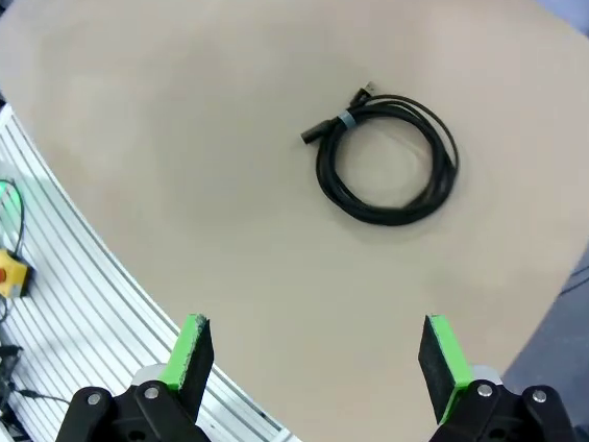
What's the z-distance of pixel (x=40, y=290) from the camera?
Around 63.0cm.

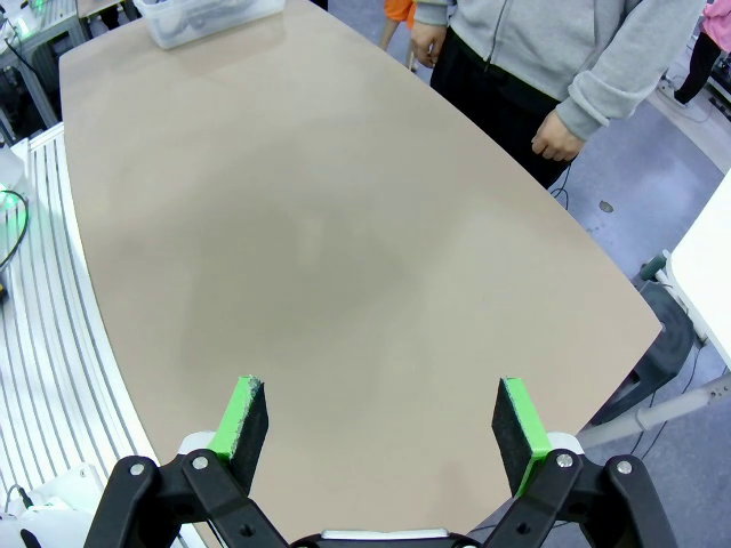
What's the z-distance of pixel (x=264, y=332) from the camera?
Around 42.3cm.

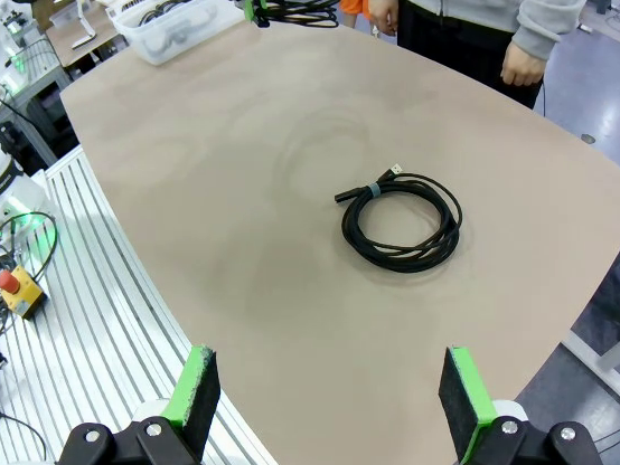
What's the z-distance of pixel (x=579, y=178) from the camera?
Around 46.9cm.

